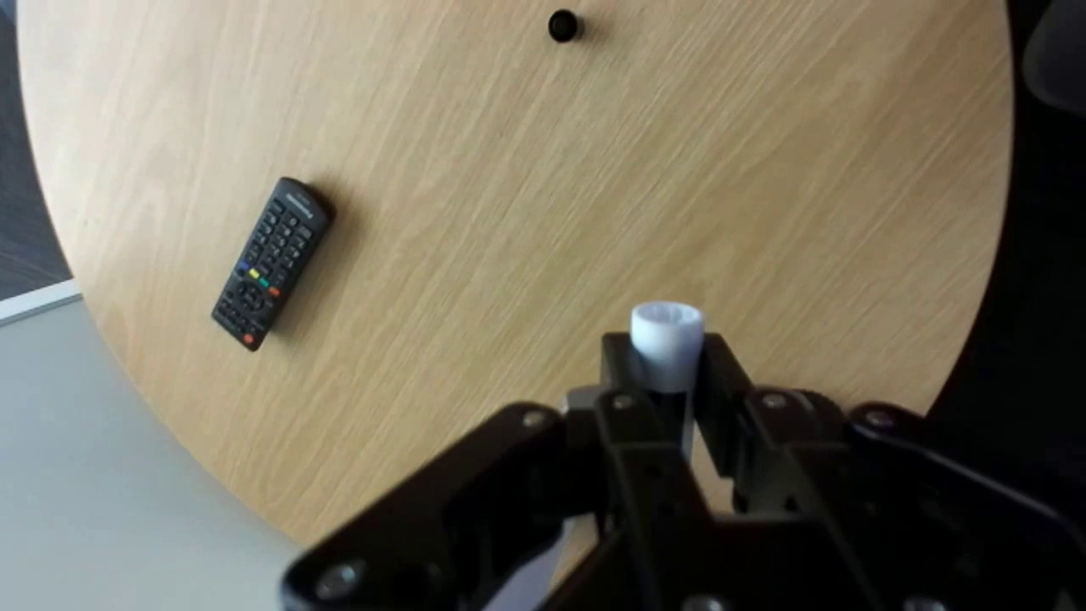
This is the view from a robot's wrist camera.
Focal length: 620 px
(1) Could you work out the distance between the small black cap at pixel column 563, row 26 and the black remote at pixel column 295, row 219? Roughly is fine.
Solution: 247 mm
(2) How much jaw opening does the black remote at pixel column 295, row 219 require? Roughly is fine.
Solution: 49 mm
(3) Tell me which of the black remote at pixel column 295, row 219 and the small black cap at pixel column 563, row 26 sits nearer to the lens.
Solution: the small black cap
